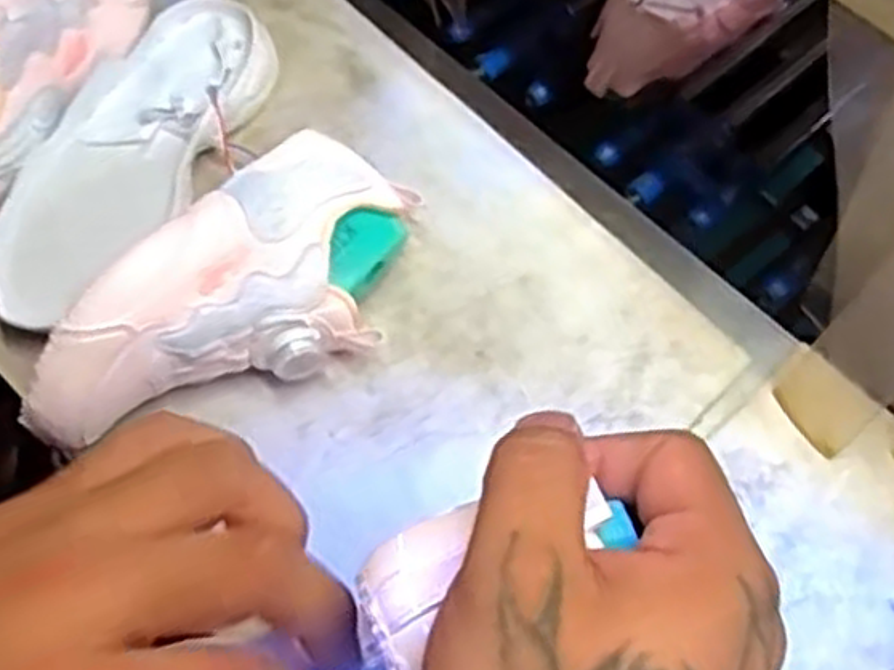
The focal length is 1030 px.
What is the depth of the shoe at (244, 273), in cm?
47.2
